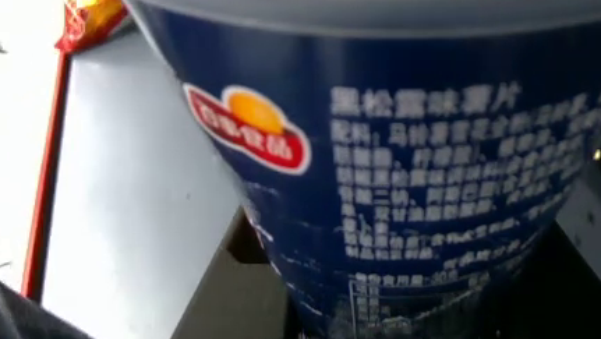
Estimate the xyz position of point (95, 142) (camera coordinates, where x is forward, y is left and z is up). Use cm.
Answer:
(35.0, 15.0, 2.0)

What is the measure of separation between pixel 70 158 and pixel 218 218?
12.6 cm

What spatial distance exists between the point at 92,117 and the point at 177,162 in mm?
88

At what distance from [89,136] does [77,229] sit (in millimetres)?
80

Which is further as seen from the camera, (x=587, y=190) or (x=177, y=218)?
(x=177, y=218)

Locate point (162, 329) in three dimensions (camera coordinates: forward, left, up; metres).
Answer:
(0.264, 0.075, -0.088)

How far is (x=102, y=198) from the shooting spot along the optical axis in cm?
32.0

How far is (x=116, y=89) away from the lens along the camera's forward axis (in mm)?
382

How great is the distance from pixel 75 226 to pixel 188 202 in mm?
72

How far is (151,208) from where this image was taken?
31.2cm

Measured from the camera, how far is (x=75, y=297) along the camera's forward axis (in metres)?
0.28

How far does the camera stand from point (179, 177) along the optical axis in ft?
1.06

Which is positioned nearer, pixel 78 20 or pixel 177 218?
pixel 177 218

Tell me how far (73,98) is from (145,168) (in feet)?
0.34

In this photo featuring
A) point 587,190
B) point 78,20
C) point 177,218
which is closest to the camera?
point 587,190

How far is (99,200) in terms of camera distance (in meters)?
0.32

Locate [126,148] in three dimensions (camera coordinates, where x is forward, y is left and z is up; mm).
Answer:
(345, 126, 16)

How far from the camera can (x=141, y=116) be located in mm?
363

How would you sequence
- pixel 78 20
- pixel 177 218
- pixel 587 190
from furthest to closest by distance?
pixel 78 20
pixel 177 218
pixel 587 190

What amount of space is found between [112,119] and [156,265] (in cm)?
13.6

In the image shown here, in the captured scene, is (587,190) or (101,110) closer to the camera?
(587,190)

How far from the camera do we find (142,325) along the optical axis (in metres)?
0.27

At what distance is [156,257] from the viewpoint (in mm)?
291
